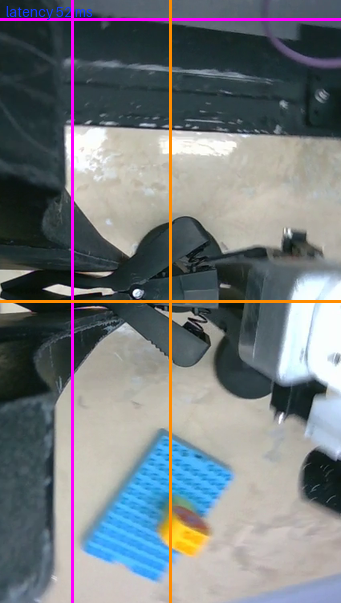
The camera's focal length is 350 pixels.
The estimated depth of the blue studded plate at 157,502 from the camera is 47.5 cm.
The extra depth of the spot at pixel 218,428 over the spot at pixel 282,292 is 37.6 cm.
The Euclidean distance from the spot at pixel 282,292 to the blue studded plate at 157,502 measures 45.1 cm.
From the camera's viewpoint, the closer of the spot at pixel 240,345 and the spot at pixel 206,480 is the spot at pixel 240,345.
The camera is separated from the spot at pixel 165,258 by 11.9 cm.
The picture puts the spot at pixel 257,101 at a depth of 42.6 cm.
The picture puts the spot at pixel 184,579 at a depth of 53.2 cm.
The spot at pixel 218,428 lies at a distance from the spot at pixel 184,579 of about 24.8 cm.
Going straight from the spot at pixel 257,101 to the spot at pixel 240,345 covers 39.3 cm.
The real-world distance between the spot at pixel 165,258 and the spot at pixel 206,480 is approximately 45.6 cm.
